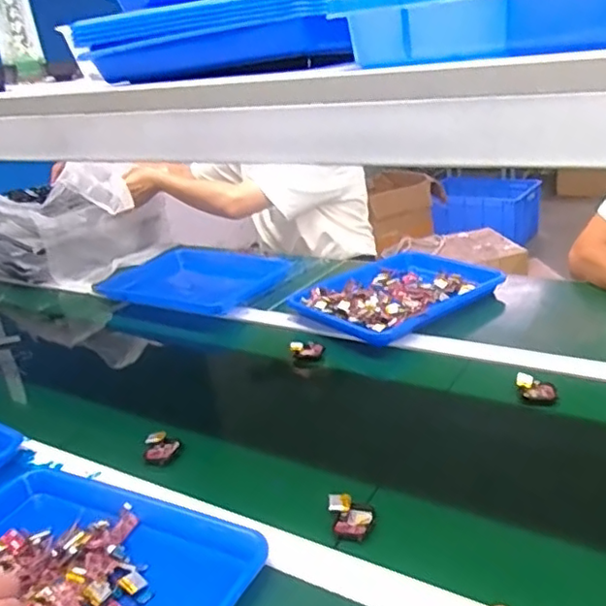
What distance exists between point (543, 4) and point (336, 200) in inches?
40.32

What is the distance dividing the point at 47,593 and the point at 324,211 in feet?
3.24

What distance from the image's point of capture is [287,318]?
3.414ft

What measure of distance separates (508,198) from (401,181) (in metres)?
0.50

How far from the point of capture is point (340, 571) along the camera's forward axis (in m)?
0.53

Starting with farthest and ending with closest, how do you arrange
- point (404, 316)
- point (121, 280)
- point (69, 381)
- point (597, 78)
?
point (69, 381) > point (121, 280) > point (404, 316) > point (597, 78)

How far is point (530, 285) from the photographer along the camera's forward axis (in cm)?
104.1

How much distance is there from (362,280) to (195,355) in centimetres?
70.3

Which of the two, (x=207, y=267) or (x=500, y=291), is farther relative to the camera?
(x=207, y=267)

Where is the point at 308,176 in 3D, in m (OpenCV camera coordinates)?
(0.017, -0.272, 1.330)

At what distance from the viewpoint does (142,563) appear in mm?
574

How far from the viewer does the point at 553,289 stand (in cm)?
101.4

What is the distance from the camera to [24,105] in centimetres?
55.0

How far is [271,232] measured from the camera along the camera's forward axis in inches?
58.57

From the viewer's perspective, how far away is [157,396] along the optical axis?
161.4 cm

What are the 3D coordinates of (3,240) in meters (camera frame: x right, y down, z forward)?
(-0.646, -0.132, 1.372)

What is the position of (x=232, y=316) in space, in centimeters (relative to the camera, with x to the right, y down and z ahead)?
(-11.8, 2.5, 105.0)

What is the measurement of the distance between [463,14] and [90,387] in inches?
50.16

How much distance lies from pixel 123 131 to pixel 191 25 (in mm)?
94

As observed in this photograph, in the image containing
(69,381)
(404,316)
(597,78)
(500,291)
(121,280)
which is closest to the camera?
(597,78)

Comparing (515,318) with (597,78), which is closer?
(597,78)

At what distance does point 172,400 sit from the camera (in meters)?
1.67
